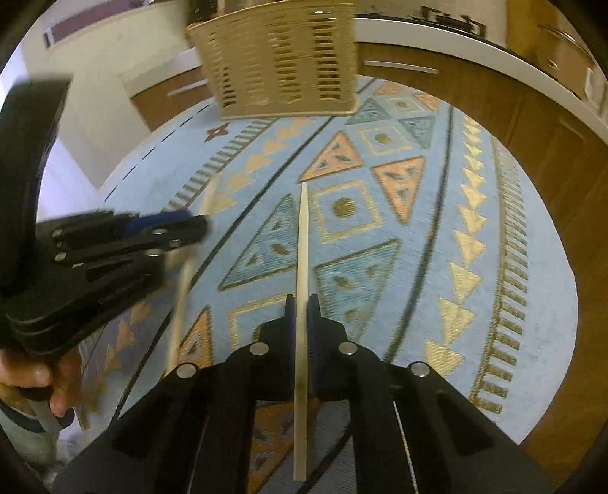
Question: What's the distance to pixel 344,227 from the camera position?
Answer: about 15.7 centimeters

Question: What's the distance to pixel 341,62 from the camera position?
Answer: about 18.3 centimeters

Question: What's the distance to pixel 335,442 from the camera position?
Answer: about 8.9 centimeters

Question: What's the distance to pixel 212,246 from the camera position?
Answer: about 16.4 centimeters

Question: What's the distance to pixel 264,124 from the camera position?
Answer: about 24.9 centimeters

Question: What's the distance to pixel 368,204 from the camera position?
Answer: about 16.4 centimeters

